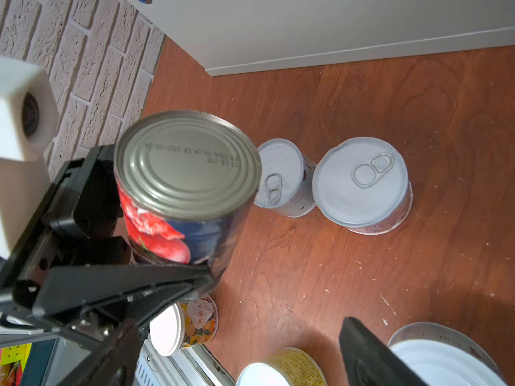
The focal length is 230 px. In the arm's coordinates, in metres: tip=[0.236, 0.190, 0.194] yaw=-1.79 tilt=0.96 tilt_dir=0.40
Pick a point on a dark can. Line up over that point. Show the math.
Dark can: at (187, 165)
Spot straight below the gripper: (352, 291)
Error right in the image ≈ -0.019 m
Error up in the image ≈ 0.068 m
Image right, in the arm's axes = (cos(yaw), sin(yaw)) = (cos(-1.79), sin(-1.79)) = (-0.217, -0.976)
Image up, in the arm's axes = (-sin(yaw), cos(yaw)) = (0.976, -0.217)
Move = error right · image right + error up · image up = -0.019 · (-0.217, -0.976) + 0.068 · (0.976, -0.217) = (0.070, 0.004) m
Goal = tip + move = (0.236, 0.190) + (0.070, 0.004) = (0.306, 0.194) m
Distance to move = √(0.070² + 0.004²) = 0.070 m
Lined up to begin with (within 0.02 m)? 0.070 ≥ 0.02, so no
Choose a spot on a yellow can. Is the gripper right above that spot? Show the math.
Yellow can: at (283, 383)
Spot straight below the gripper: (352, 291)
Error right in the image ≈ -0.052 m
Error up in the image ≈ -0.070 m
Image right, in the arm's axes = (cos(yaw), sin(yaw)) = (cos(-1.79), sin(-1.79)) = (-0.217, -0.976)
Image up, in the arm's axes = (-sin(yaw), cos(yaw)) = (0.976, -0.217)
Move = error right · image right + error up · image up = -0.052 · (-0.217, -0.976) + (-0.070) · (0.976, -0.217) = (-0.057, 0.066) m
Goal = tip + move = (0.236, 0.190) + (-0.057, 0.066) = (0.179, 0.256) m
Distance to move = √((-0.057)² + 0.066²) = 0.087 m
Lined up (within 0.02 m)? 0.087 ≥ 0.02, so no
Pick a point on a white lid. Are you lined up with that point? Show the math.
White lid: at (355, 207)
Spot straight below the gripper: (352, 291)
Error right in the image ≈ 0.025 m
Error up in the image ≈ 0.069 m
Image right, in the arm's axes = (cos(yaw), sin(yaw)) = (cos(-1.79), sin(-1.79)) = (-0.217, -0.976)
Image up, in the arm's axes = (-sin(yaw), cos(yaw)) = (0.976, -0.217)
Move = error right · image right + error up · image up = 0.025 · (-0.217, -0.976) + 0.069 · (0.976, -0.217) = (0.062, -0.039) m
Goal = tip + move = (0.236, 0.190) + (0.062, -0.039) = (0.298, 0.151) m
Distance to move = √(0.062² + (-0.039)²) = 0.073 m
Lined up (within 0.02 m)? 0.073 ≥ 0.02, so no
